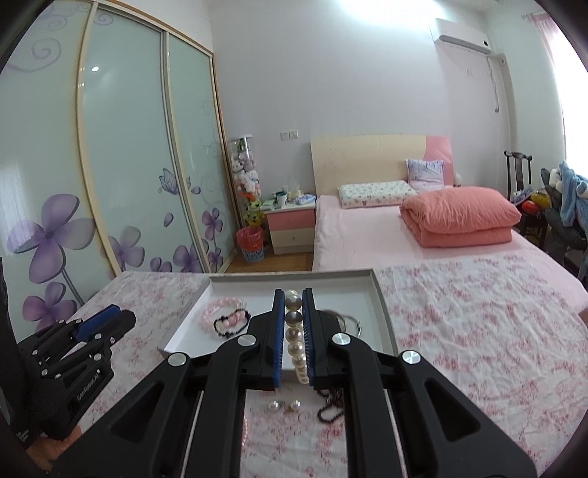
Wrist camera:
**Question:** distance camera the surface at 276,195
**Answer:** 2.16 m.

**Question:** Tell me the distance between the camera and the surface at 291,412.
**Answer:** 0.20 m.

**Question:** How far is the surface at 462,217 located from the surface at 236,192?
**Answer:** 2.01 m.

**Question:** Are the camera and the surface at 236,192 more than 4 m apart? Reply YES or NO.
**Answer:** NO.

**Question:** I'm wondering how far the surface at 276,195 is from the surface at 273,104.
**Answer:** 0.93 m.

